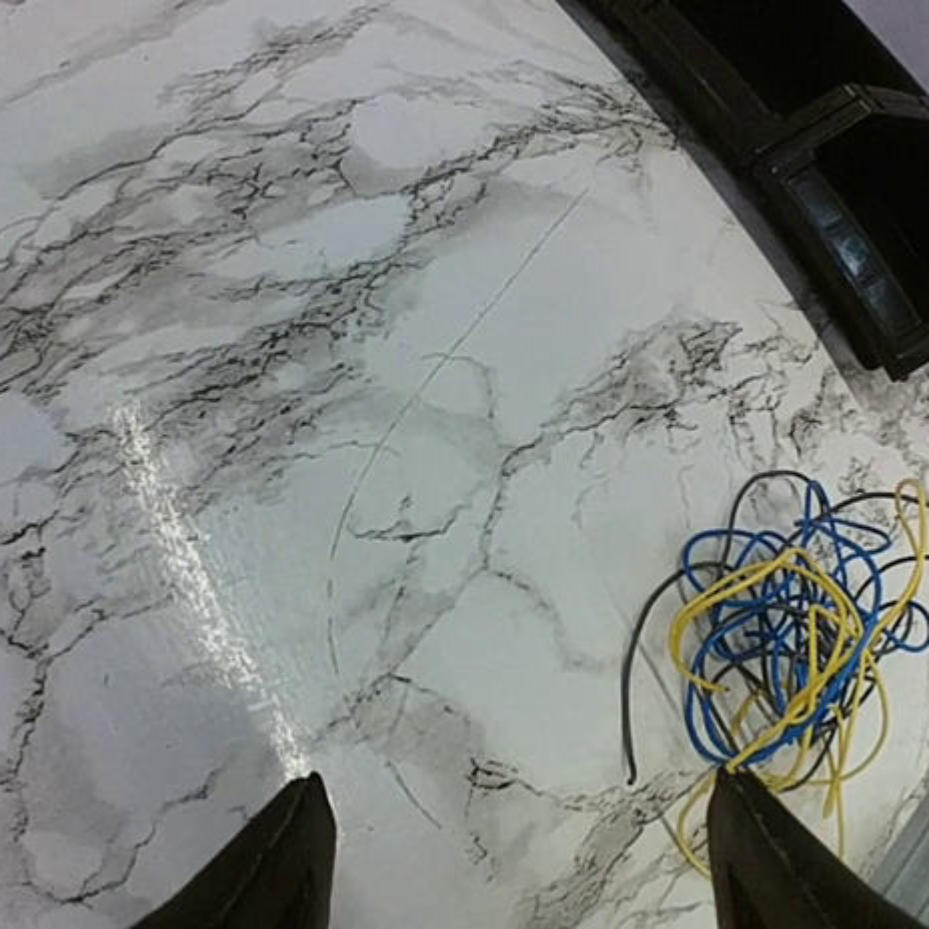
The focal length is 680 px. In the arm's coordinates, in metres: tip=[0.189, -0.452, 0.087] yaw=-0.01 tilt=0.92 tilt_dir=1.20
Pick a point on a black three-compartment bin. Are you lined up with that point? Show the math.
Black three-compartment bin: at (883, 203)
Going straight down, the gripper lands at: (399, 783)
Gap right in the image ≈ 0.295 m
Gap up in the image ≈ 0.316 m
Image right, in the arm's axes = (cos(yaw), sin(yaw)) = (cos(-0.01), sin(-0.01)) = (1.000, -0.010)
Image up, in the arm's axes = (-sin(yaw), cos(yaw)) = (0.010, 1.000)
Move = gap right × image right + gap up × image up = 0.295 × (1.000, -0.010) + 0.316 × (0.010, 1.000) = (0.298, 0.313) m
Target = tip + move = (0.189, -0.452) + (0.298, 0.313) = (0.487, -0.139) m
Distance to move = √(0.298² + 0.313²) = 0.432 m
Lined up (within 0.02 m)? 0.432 ≥ 0.02, so no
